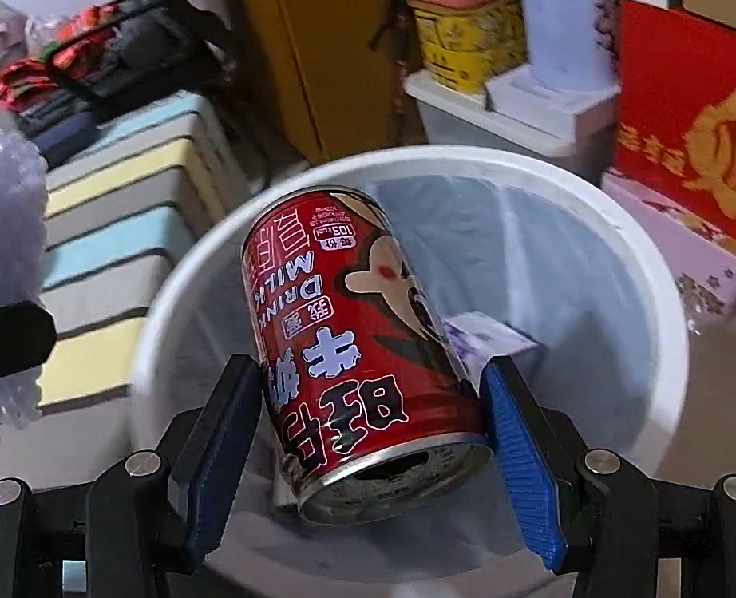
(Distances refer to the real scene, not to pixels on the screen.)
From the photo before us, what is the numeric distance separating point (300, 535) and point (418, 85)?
89.3 centimetres

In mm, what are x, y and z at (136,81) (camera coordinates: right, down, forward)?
(-454, -413, 811)

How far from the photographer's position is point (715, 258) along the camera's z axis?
23.86 inches

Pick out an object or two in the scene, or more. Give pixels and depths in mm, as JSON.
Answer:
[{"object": "striped mattress", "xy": [112, 227], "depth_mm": 309}, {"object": "small lilac box", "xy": [484, 335], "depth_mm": 277}, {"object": "white trash bin", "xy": [655, 275], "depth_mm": 176}, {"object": "red can", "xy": [362, 346], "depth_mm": 105}]

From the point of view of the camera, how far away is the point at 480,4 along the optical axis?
2.350ft

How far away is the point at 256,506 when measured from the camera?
0.200 meters

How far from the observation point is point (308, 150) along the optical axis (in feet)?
3.436

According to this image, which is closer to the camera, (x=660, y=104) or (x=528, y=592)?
(x=528, y=592)

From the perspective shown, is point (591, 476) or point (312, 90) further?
point (312, 90)

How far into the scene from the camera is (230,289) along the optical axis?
0.259 metres

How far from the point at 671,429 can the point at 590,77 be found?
2.345ft

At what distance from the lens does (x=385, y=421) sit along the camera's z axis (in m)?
0.096

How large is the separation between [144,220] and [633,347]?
29.9 centimetres

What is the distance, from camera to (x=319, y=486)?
95 mm

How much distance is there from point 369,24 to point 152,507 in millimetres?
967

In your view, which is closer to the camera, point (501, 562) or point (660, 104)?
point (501, 562)

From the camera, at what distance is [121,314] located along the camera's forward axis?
0.248 metres

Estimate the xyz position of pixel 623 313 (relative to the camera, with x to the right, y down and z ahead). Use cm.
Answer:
(11.4, 0.9, 20.0)
